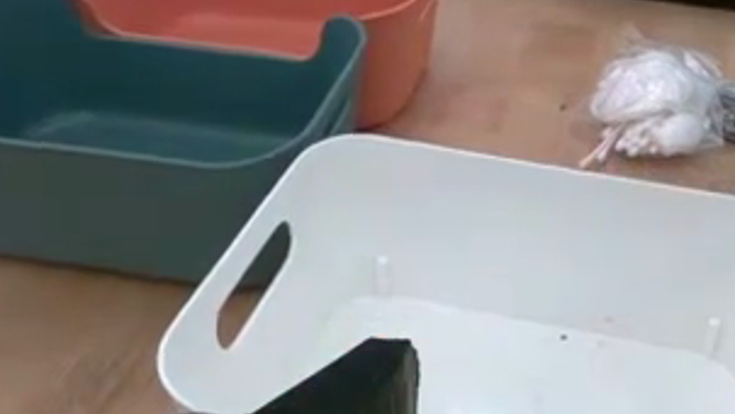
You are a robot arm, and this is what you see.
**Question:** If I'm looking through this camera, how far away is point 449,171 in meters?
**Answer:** Around 0.306 m.

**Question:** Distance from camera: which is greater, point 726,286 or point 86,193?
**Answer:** Point 86,193 is the more distant one.

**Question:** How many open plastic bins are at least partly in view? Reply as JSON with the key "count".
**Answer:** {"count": 3}

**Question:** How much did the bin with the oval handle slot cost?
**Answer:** The photo can't show what that bin cost, so I can't tell.

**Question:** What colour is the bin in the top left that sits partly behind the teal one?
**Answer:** It is orange.

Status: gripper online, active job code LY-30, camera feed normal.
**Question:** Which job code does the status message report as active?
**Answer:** LY-30

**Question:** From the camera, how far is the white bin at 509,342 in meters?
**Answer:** The white bin at 509,342 sits about 0.329 m away.

